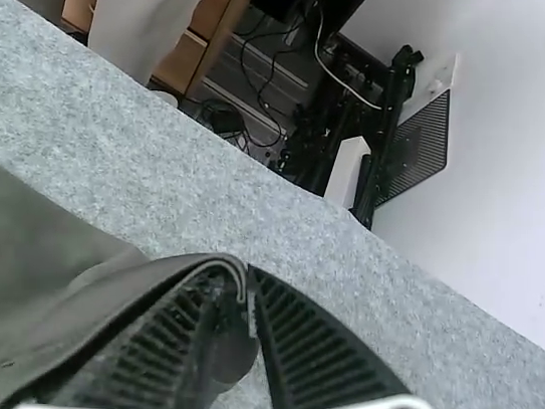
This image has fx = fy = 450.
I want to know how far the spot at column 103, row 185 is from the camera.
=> The spot at column 103, row 185 lies at roughly 299 mm from the camera.
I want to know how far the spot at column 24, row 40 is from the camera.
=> The spot at column 24, row 40 lies at roughly 313 mm from the camera.
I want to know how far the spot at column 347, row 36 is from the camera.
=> The spot at column 347, row 36 lies at roughly 1288 mm from the camera.
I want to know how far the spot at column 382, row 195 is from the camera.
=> The spot at column 382, row 195 lies at roughly 1033 mm from the camera.
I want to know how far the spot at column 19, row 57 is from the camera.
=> The spot at column 19, row 57 lies at roughly 306 mm from the camera.
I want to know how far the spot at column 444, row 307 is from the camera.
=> The spot at column 444, row 307 lies at roughly 377 mm from the camera.
